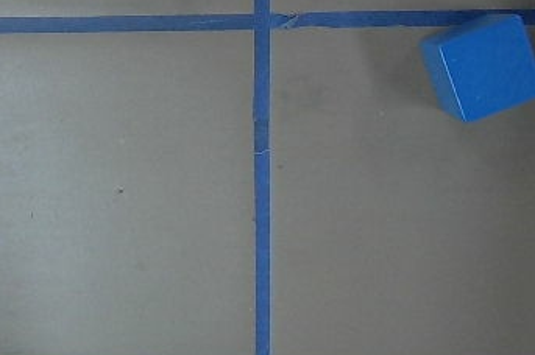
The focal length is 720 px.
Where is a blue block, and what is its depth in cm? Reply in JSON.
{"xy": [481, 61], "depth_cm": 40.5}
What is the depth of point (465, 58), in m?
0.41
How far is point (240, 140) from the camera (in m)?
0.47
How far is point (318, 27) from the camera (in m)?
0.45
